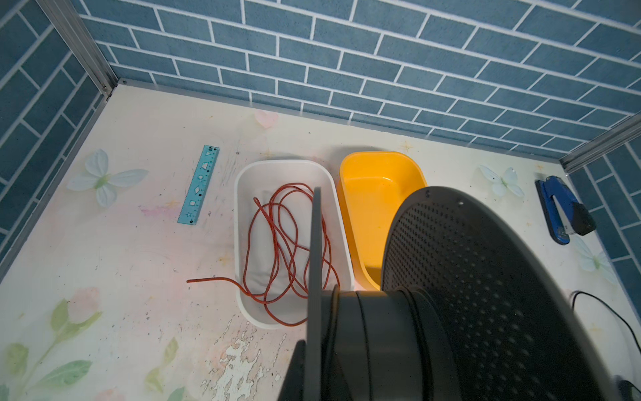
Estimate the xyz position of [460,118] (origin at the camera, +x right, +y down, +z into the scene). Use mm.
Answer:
(367, -231, 553)

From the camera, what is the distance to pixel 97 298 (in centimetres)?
32.3

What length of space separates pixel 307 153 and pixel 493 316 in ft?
1.460

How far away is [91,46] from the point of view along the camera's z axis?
0.447 m

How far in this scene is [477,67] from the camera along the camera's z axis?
1.464ft

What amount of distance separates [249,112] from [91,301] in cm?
41.8

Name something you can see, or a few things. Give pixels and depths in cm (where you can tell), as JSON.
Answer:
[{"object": "white tray", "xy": [239, 226], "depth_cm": 33.1}, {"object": "reddish wire", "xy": [277, 243]}]

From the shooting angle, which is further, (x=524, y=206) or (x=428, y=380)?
(x=524, y=206)

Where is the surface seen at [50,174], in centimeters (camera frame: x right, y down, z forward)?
(-48.8, -8.0, 42.0)

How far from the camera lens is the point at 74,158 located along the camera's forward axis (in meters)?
0.402

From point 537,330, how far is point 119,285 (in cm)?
44.6

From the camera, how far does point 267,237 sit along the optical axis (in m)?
0.394

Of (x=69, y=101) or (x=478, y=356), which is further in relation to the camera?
(x=69, y=101)

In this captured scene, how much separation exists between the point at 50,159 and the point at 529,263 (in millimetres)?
664

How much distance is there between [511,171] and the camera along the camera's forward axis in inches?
22.30

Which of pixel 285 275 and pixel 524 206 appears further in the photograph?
pixel 524 206

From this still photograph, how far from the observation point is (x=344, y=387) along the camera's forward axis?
0.062 m

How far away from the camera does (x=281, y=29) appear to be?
1.352 ft
